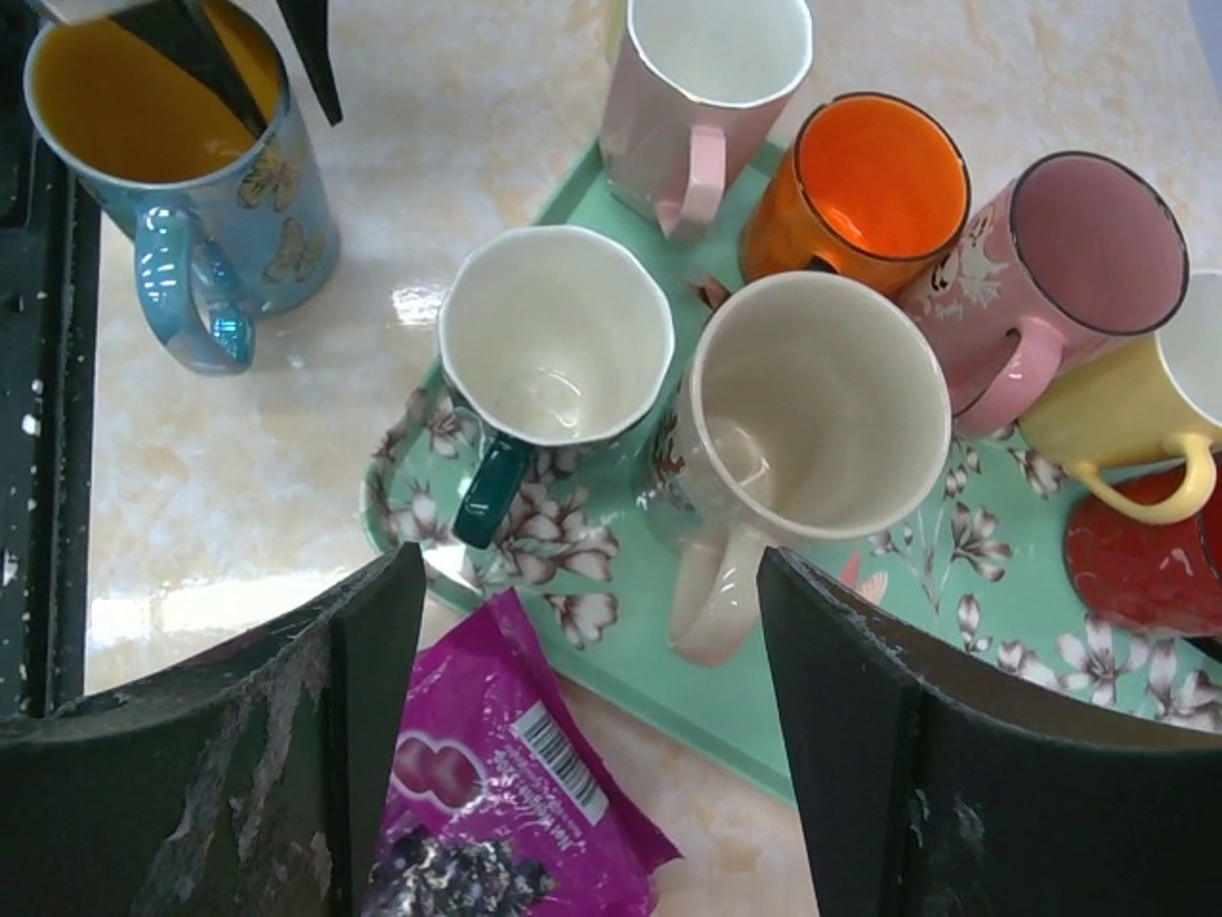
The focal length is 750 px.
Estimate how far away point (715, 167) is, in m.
0.306
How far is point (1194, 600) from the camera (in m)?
0.337
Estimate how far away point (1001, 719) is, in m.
0.070
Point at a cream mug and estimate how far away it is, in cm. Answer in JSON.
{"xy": [804, 430], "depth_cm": 33.0}
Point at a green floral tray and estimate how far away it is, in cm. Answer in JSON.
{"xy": [969, 572], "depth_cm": 39.6}
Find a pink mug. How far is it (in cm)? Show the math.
Position in the image: (707, 77)
Edges: (610, 92), (771, 128)
Size in the image = sqrt((771 - 610)^2 + (128 - 92)^2) = 165 px
Actual size: about 7.4 cm
Distance from the camera = focal length * actual size / size in the image = 750 * 7.4 / 165 = 33.6 cm
